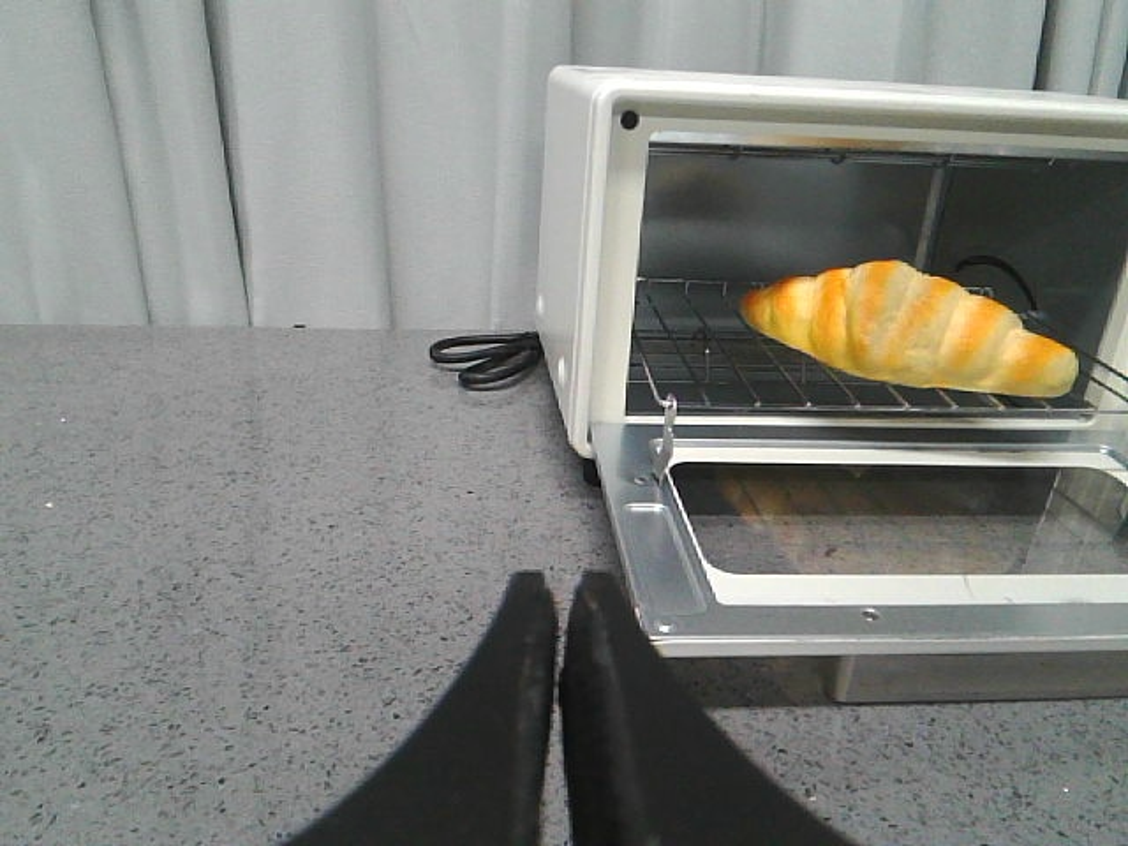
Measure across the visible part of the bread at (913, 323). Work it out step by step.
True size ≈ 5.3 cm
Edge pixels: (894, 381), (929, 276)
Size in pixels = √((929 − 894)² + (381 − 276)²) = 111 px
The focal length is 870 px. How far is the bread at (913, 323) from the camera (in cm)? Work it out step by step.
Depth = focal length × true size / size in pixels = 870 × 5.3 / 111 = 41.5 cm
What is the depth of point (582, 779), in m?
0.08
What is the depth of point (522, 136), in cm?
63.7
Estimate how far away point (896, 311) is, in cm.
40.7
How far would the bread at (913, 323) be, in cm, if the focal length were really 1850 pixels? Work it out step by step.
Depth = focal length × true size / size in pixels = 1850 × 5.3 / 111 = 88.3 cm
